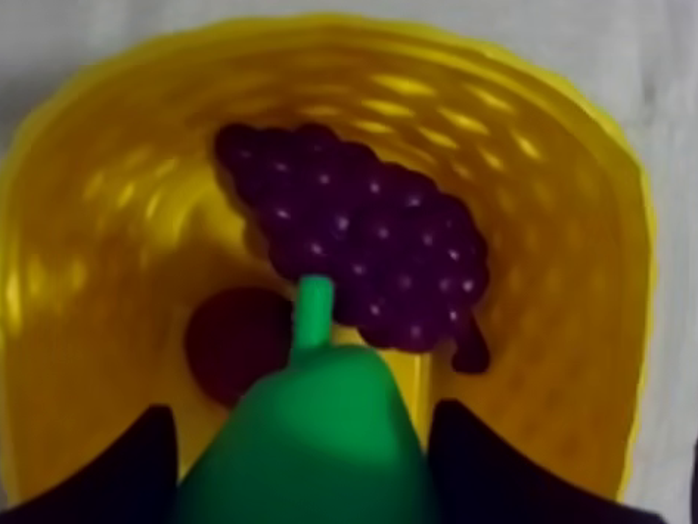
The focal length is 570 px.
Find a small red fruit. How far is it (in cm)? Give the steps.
Position in the image: (236, 340)
Endpoints: (192, 374), (285, 299)
Apparent size = √((285 - 192)² + (374 - 299)²) = 119 px
Real size ≈ 4.8 cm
Depth = focal length × real size / apparent size = 570 × 4.8 / 119 = 23.0 cm
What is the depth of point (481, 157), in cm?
18.9
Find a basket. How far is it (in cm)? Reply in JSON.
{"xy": [90, 117], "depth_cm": 15.7}
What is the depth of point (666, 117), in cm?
24.6
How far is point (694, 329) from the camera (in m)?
0.25
